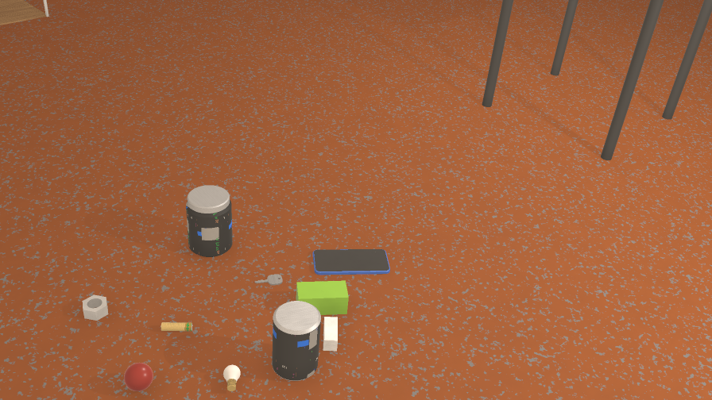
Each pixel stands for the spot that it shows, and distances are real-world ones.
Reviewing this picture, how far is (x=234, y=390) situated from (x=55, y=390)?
269 mm

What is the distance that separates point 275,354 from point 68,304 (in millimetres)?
395

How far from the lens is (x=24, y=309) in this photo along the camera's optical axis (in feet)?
3.888

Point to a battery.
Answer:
(176, 326)

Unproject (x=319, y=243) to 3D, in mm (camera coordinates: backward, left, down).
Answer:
(-1404, 75, 88)

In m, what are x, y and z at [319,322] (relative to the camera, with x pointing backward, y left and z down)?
(-1.064, 0.055, 0.188)

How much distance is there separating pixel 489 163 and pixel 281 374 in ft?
2.818

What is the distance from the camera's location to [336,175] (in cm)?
162.4

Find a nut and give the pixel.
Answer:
[91, 308]

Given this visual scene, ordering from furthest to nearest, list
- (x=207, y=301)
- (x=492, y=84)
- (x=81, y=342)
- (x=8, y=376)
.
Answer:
1. (x=492, y=84)
2. (x=207, y=301)
3. (x=81, y=342)
4. (x=8, y=376)

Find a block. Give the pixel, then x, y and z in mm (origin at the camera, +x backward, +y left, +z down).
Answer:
[324, 296], at (-1213, 55, 169)

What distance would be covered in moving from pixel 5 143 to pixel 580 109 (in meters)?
1.543

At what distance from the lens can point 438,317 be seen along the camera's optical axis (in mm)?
1251

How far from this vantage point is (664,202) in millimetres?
1641

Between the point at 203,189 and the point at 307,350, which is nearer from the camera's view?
the point at 307,350

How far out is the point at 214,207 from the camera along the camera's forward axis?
1.277m

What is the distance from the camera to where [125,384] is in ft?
3.424

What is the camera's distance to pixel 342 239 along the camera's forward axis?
1421 mm

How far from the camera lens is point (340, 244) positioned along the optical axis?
4.610 ft

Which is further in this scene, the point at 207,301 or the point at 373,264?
the point at 373,264
